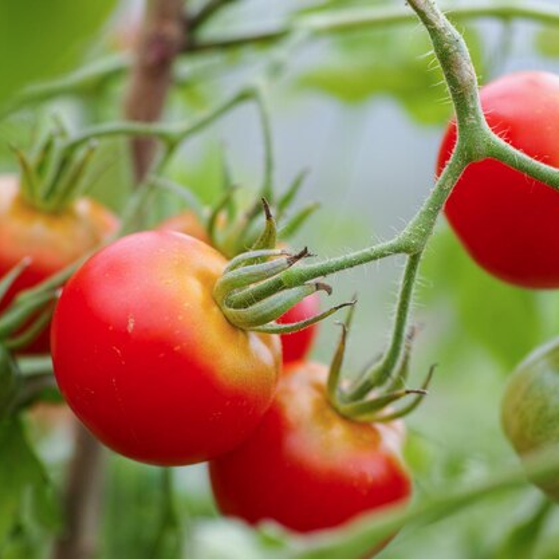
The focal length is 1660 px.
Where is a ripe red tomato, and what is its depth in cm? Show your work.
Location: (160, 351)
Edge pixels: (93, 258), (227, 451)
Size in the image = sqrt((227 - 93)**2 + (451 - 258)**2) = 235 px
Real size ~ 5.8 cm
Distance from the camera = focal length * real size / size in the image = 1660 * 5.8 / 235 = 41.0 cm
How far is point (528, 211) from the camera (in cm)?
44.2
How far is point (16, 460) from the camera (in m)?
0.492
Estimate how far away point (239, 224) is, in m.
0.481
